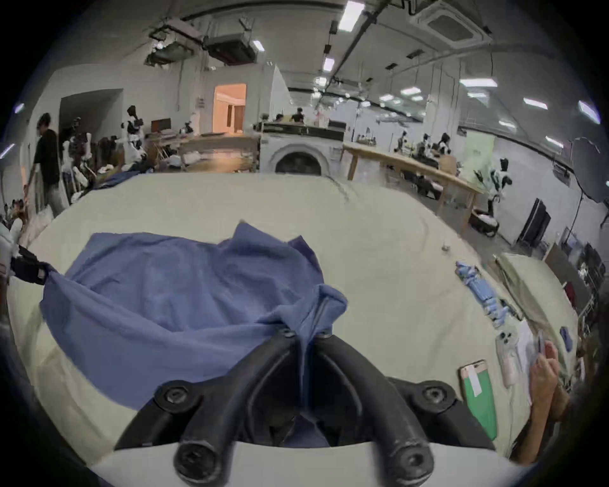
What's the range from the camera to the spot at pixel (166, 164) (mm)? 3121 millimetres
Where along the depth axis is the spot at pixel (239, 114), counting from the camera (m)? 4.759 metres
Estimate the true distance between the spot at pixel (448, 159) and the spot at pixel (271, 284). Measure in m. 2.474 metres
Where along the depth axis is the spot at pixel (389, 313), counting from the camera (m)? 0.251 metres
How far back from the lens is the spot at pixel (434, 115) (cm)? 383.1 centimetres
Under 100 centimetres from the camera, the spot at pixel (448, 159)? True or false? false
